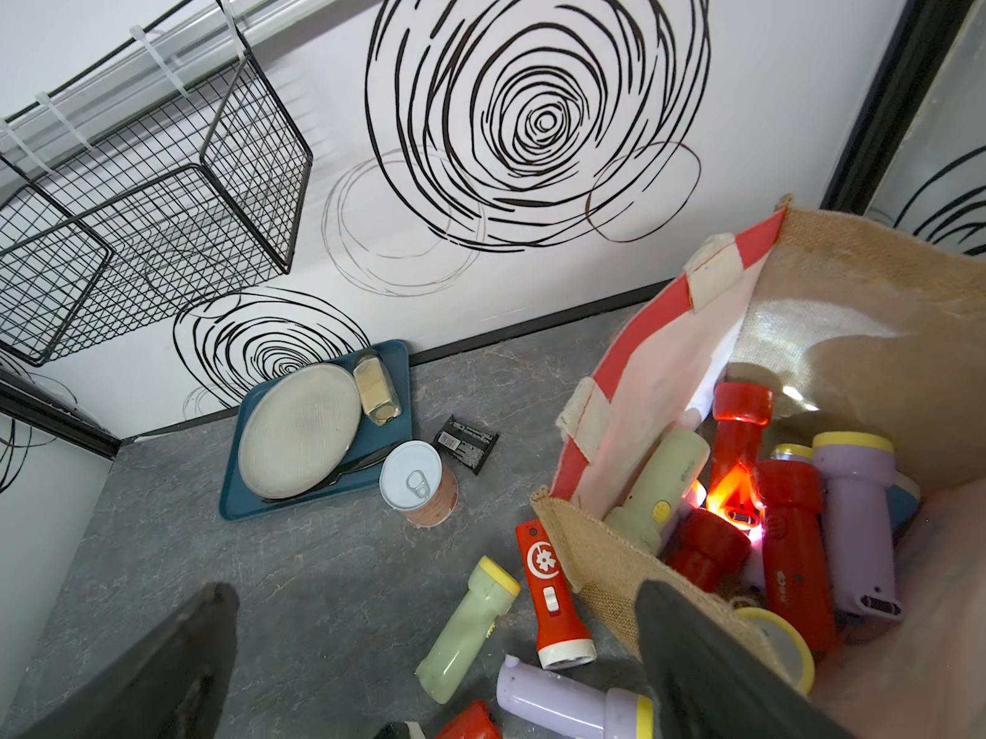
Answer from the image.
Would the tote bag at pixel column 882, row 287 remain out ahead of the end effector after it moves 40 centimetres forward?
Answer:
nope
Could you work out how far sideways the hand has to go to line up with the tote bag at pixel column 882, row 287 in cm? No need to be exact. Reply in plain English.
Answer:
Maybe 26 centimetres right.
To aim at the tote bag at pixel column 882, row 287, must I shift up or down in what my camera sees? Reply in plain English.
Answer:
Up, as the camera sees it.
